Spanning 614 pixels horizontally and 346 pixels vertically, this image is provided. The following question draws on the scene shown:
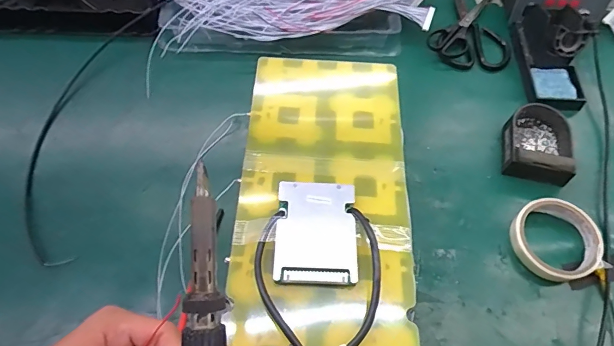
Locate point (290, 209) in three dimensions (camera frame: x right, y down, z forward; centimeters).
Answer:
(-1.3, 2.9, 31.9)

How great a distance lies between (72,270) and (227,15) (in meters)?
0.372

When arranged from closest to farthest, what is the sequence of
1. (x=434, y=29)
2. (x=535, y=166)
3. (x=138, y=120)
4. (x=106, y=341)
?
(x=106, y=341) → (x=535, y=166) → (x=138, y=120) → (x=434, y=29)

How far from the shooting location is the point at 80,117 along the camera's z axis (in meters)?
0.538

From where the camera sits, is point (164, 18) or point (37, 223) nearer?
point (37, 223)

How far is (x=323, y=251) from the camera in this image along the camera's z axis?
0.303m

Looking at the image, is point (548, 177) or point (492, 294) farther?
point (548, 177)

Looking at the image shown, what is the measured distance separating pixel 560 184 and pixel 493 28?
26.9 cm

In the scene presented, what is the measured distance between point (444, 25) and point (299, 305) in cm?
50.2

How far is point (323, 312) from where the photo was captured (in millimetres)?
295

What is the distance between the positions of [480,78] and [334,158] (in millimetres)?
359

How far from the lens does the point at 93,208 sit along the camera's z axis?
45.4 centimetres

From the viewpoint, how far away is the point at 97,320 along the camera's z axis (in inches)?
10.44

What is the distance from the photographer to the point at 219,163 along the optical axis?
0.527 meters

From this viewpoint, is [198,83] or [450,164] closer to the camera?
[450,164]

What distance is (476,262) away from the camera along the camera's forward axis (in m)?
0.462

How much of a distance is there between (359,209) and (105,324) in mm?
193

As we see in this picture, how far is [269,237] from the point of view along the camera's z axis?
30.7 centimetres

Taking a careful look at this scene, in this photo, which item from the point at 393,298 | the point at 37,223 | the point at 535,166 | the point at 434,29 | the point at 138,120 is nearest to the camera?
the point at 393,298

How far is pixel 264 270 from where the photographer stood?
298 mm

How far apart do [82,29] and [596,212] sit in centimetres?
75.0

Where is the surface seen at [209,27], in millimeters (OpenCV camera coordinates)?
(-136, -203, 575)

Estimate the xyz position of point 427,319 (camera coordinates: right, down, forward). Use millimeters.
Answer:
(127, 154, 434)
